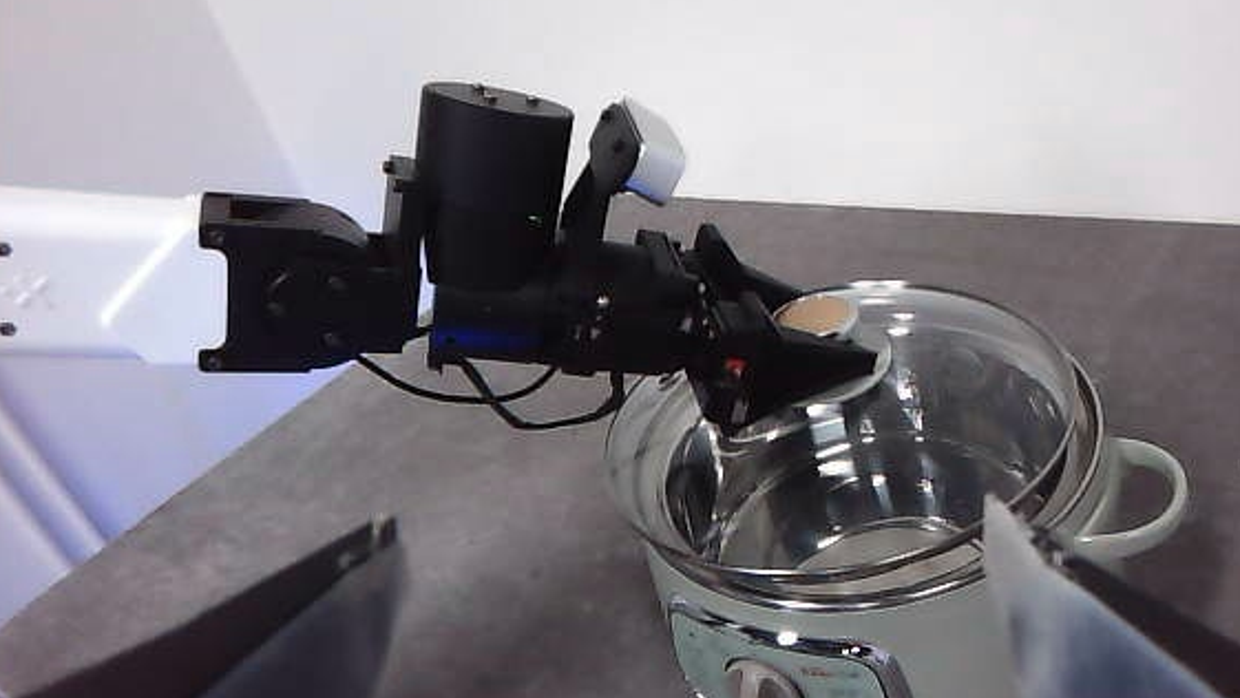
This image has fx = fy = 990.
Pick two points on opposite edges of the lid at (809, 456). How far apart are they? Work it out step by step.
Real size ≈ 23.1 cm
Opposite edges: (646, 536), (1051, 338)
Size in pixels = sqrt((1051 - 646)^2 + (536 - 338)^2) = 451 px
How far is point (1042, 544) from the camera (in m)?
0.122
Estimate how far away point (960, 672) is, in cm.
43.2
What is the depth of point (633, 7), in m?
0.987
